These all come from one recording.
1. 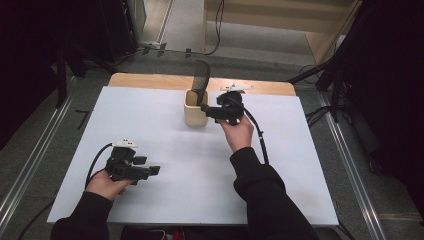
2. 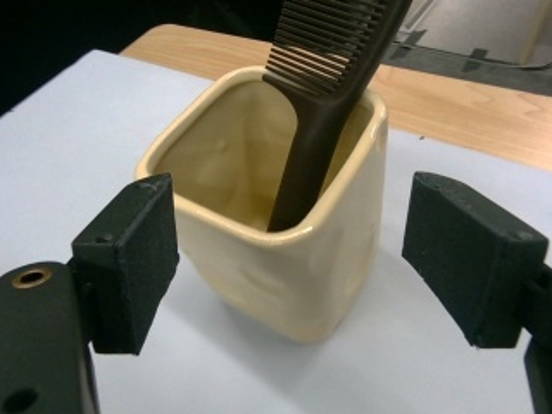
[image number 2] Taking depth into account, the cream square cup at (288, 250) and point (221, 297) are one hundred twenty-two millimetres apart.
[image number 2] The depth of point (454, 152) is two hundred sixty-five millimetres.
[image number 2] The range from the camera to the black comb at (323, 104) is one hundred fifty-eight millimetres.
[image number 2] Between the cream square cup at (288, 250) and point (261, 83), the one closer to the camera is the cream square cup at (288, 250).
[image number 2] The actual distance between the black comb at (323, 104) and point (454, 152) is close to one hundred fifty millimetres.
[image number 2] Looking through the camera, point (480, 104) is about three hundred seventeen millimetres away.
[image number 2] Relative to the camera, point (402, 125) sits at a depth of three hundred eighteen millimetres.
